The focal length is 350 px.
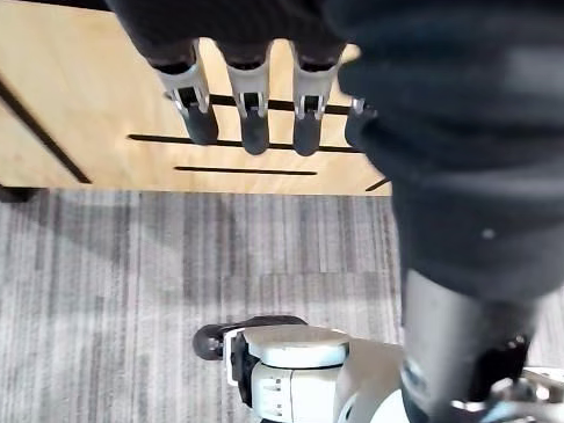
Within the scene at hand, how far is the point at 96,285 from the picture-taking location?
60.1 centimetres

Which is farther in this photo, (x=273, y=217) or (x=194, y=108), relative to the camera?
(x=273, y=217)

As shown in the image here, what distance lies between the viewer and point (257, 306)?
638 mm

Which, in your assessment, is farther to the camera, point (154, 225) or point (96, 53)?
point (154, 225)

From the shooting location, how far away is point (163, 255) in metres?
0.632

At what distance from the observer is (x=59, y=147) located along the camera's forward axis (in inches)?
16.09

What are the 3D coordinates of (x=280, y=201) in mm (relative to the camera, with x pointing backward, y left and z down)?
(-697, 3, -20)

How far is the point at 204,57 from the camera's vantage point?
11.95 inches

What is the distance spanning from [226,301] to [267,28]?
0.596m

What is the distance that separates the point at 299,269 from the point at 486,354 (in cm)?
59.5

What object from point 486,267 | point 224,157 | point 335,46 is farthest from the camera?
point 224,157

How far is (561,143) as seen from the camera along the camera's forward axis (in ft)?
0.168

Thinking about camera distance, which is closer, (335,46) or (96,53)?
(335,46)

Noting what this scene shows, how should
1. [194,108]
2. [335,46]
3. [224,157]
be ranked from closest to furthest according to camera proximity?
[335,46], [194,108], [224,157]

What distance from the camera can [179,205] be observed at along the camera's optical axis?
65.8 cm

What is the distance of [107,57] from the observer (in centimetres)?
26.1

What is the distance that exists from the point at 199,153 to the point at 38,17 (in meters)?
0.242

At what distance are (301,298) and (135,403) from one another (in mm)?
328

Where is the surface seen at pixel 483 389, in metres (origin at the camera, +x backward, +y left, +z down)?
(-0.085, -0.051, 0.045)

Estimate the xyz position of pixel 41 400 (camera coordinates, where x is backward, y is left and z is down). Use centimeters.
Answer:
(-55.0, 37.9, 29.8)

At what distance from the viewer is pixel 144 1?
0.074 m

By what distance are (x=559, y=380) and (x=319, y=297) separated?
584 mm

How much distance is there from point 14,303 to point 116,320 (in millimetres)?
157
